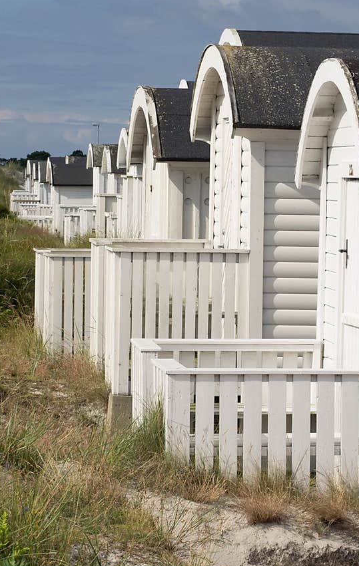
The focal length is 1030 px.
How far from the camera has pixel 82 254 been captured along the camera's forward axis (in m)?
13.3

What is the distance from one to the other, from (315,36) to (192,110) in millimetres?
2433

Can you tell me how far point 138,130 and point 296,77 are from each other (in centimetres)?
938

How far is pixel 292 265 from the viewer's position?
1131cm

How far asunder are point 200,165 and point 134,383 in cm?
789

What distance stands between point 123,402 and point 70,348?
9.77 ft

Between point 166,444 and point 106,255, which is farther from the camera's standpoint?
point 106,255

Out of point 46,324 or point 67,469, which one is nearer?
point 67,469

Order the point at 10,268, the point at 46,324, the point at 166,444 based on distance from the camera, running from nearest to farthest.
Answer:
1. the point at 166,444
2. the point at 46,324
3. the point at 10,268

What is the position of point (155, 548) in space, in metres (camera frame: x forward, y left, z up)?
(6.23, 0.14, -1.59)

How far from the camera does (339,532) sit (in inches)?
290

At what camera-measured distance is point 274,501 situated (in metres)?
7.33

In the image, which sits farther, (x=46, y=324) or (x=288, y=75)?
(x=46, y=324)

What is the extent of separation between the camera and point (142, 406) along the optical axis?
871cm

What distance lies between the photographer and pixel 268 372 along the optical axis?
771 centimetres

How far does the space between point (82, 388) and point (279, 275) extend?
2552mm

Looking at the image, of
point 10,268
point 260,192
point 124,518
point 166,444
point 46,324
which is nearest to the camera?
point 124,518

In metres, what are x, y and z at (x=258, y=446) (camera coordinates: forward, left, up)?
(7.77, -0.59, -1.23)

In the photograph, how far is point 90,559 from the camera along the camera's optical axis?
18.5ft

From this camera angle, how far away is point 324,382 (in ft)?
25.6

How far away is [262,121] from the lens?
1083 cm

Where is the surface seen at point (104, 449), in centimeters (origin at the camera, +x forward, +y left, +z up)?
(746, 54, -120)

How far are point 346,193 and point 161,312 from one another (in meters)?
2.57
